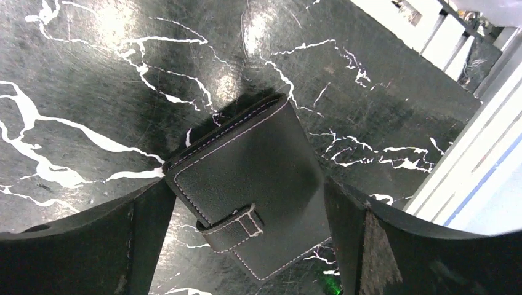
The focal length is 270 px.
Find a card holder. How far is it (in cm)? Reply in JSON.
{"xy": [245, 178], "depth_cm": 13.8}
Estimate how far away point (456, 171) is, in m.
0.231
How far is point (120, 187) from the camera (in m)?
0.145
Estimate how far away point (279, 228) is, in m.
0.159
